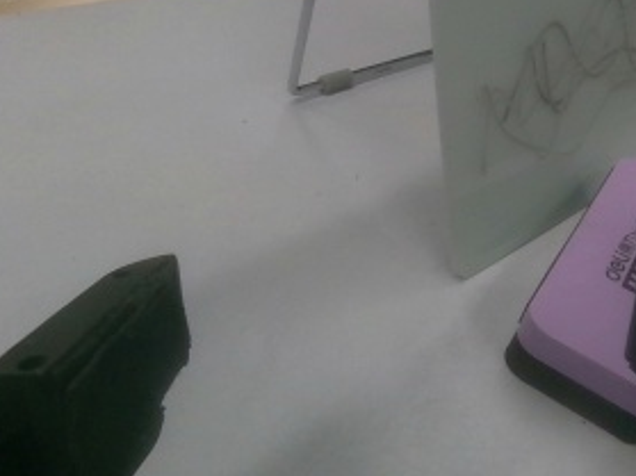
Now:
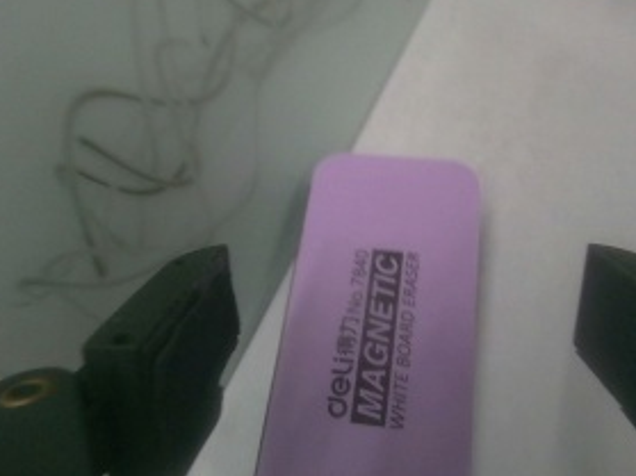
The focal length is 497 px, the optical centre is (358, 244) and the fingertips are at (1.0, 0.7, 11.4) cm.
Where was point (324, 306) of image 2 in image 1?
[613, 223]
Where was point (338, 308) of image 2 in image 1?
[623, 229]
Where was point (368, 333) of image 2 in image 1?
out of view
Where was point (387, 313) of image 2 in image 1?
out of view
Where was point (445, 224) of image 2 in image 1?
out of view
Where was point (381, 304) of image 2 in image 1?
out of view
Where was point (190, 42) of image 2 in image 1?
[601, 39]
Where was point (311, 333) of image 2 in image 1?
[598, 234]
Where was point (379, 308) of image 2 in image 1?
out of view
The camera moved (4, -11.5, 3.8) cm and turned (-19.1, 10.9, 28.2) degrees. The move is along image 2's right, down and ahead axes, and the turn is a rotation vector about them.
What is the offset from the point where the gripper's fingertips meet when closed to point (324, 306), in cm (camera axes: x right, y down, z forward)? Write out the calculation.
Match in image 1: (613, 223)
Lens distortion: small
Corrected for the turn = (613, 223) rotated by (19.1, -10.9, -28.2) degrees = (445, -42)
Disparity in y = -42 - 306 = -348 px
Pixels from centre = -42 - 244 = -286 px
Depth = (focal length * move down - pixels from centre * move ahead) / disparity = (497 * (-11.5) - (-286) * 3.8) / (-348) = (-5715.5 - (-1086.8)) / (-348) = -4628.7 / (-348) = 13.3 cm
Right of the camera = (x - centre x) * depth / focal length = (324 - 358) * 13.3 / 497 = -0.9 cm
Down from the camera = (y - centre y) * depth / focal length = (306 - 244) * 13.3 / 497 = 1.7 cm
Offset = (right, down, depth) - fingertips = (-0.9, 1.7, 13.3) - (1.0, 0.7, 11.4) = (-1.9, 1.0, 1.9) cm
Between the fingers? no
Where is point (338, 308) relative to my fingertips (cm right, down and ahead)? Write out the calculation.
Match in image 1: (623, 229)
Lens distortion: small
Corrected for the turn = (623, 229) rotated by (19.1, -10.9, -28.2) degrees = (456, -40)
Disparity in y = -40 - 308 = -348 px
Pixels from centre = -40 - 244 = -284 px
Depth = (focal length * move down - pixels from centre * move ahead) / disparity = (497 * (-11.5) - (-284) * 3.8) / (-348) = (-5715.5 - (-1079.2)) / (-348) = -4636.3 / (-348) = 13.3 cm
Right of the camera = (x - centre x) * depth / focal length = (338 - 358) * 13.3 / 497 = -0.5 cm
Down from the camera = (y - centre y) * depth / focal length = (308 - 244) * 13.3 / 497 = 1.7 cm
Offset = (right, down, depth) - fingertips = (-0.5, 1.7, 13.3) - (1.0, 0.7, 11.4) = (-1.5, 1.0, 1.9) cm
Between the fingers? no
